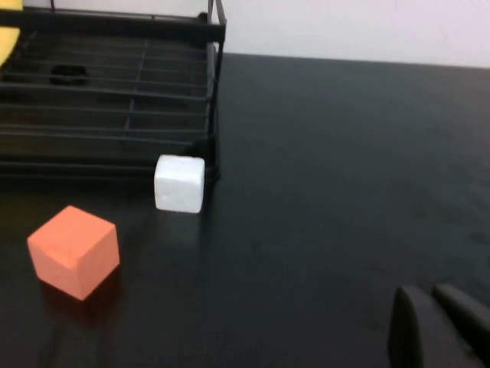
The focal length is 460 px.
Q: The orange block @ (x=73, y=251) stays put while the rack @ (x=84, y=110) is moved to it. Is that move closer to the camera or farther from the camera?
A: Closer
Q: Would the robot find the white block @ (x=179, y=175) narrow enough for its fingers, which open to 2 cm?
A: No
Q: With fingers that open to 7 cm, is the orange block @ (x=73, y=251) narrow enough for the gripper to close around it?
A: Yes
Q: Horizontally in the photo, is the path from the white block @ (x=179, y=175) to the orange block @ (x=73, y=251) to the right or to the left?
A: Left
